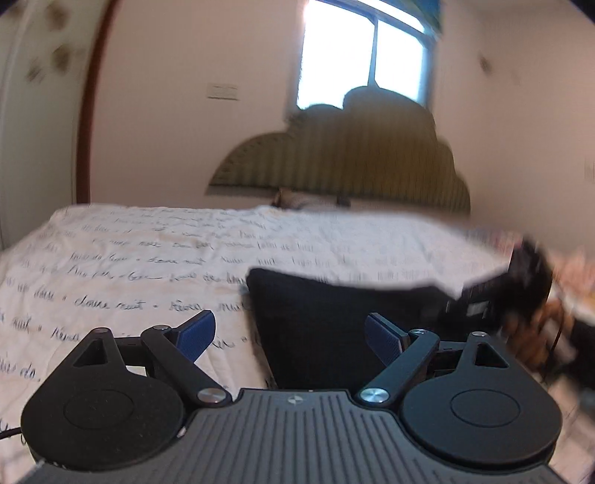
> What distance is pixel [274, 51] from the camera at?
Somewhere near 132.9 cm.
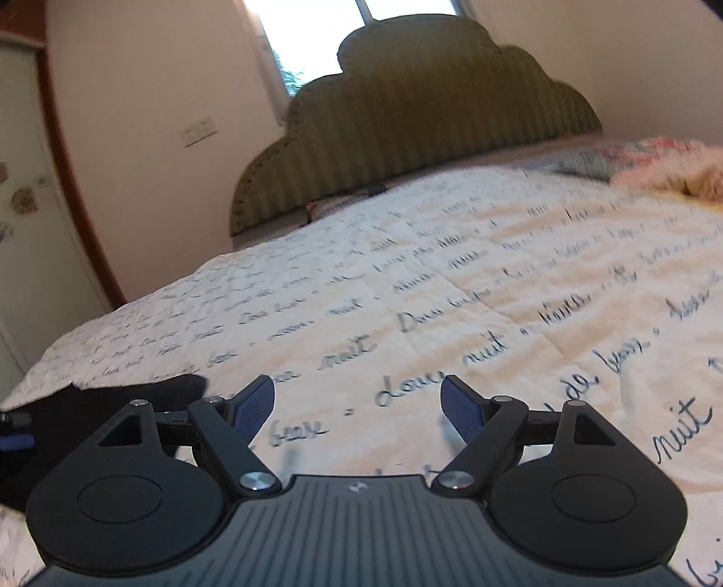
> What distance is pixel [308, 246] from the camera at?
Somewhere near 58.0 cm.
